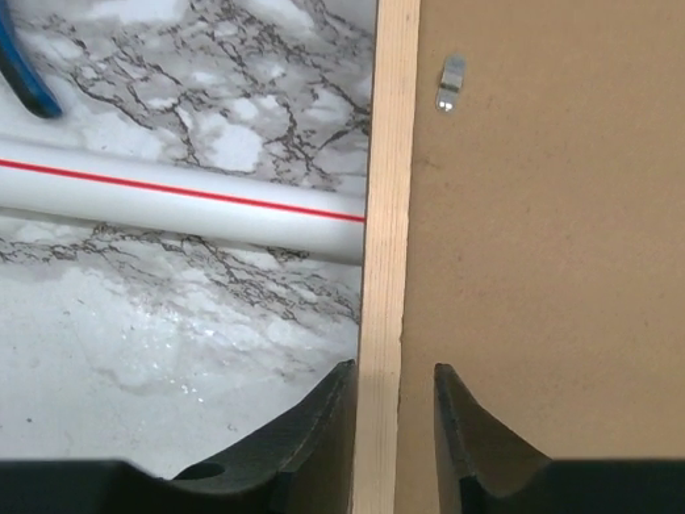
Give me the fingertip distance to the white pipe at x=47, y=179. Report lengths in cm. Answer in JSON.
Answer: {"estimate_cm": 14.7}
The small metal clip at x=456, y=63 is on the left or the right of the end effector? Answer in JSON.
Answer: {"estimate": "right"}
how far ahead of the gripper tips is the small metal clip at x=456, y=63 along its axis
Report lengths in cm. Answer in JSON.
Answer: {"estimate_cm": 11.2}
